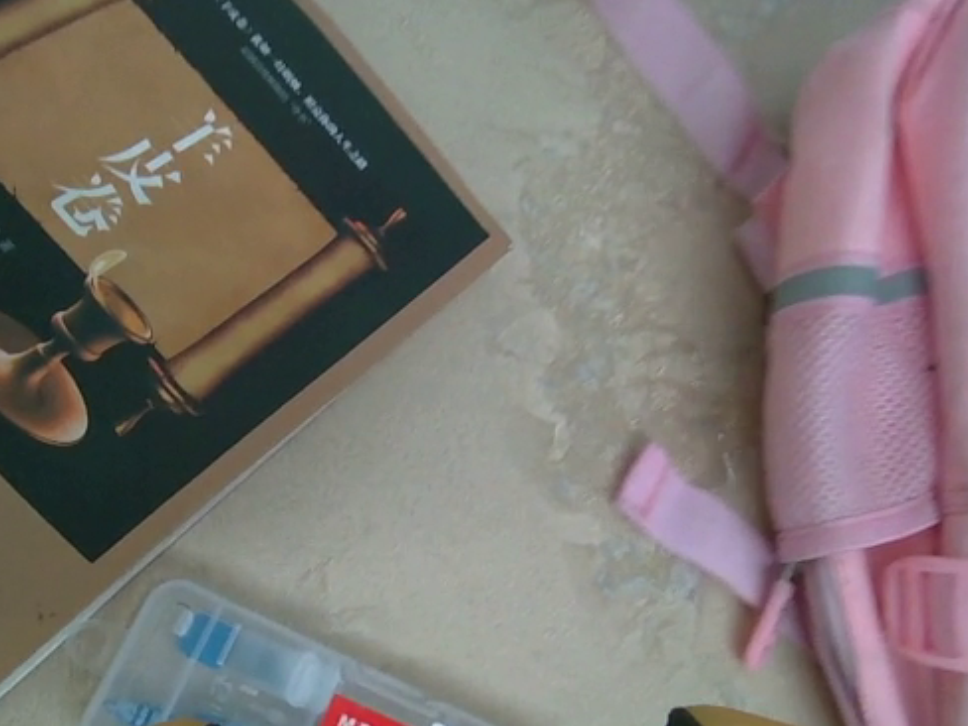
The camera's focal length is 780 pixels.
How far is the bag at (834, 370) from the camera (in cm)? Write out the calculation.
Actual size ≈ 21.1 cm
Endpoints: (834, 48), (834, 695)
Size in pixels = 695 - 48 = 647 px
Distance from the camera = focal length × actual size / size in pixels = 780 × 21.1 / 647 = 25.4 cm
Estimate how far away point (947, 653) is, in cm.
23.2
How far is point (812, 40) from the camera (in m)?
0.339
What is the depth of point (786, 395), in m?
0.246
